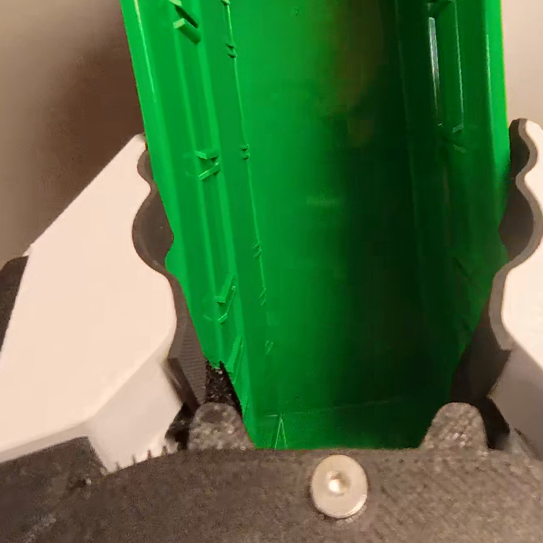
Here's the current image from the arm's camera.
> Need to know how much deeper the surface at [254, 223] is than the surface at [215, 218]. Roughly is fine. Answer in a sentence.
The range offset of the surface at [254, 223] beyond the surface at [215, 218] is 2 inches.
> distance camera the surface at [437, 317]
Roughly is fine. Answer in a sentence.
Relative to the camera, the surface at [437, 317] sits at a depth of 8 inches.
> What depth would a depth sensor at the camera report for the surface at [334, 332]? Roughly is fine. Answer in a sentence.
The surface at [334, 332] appears at a camera distance of 9 inches.
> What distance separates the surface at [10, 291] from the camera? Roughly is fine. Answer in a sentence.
The surface at [10, 291] lies at roughly 3 inches from the camera.
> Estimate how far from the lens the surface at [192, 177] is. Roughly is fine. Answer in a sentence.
The distance between the camera and the surface at [192, 177] comes out to 5 inches.
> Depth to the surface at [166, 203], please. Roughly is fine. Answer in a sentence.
Judging by eye, the surface at [166, 203] is 5 inches from the camera.
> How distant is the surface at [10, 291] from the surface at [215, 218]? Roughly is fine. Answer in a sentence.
The estimated distance from the surface at [10, 291] to the surface at [215, 218] is 3 inches.
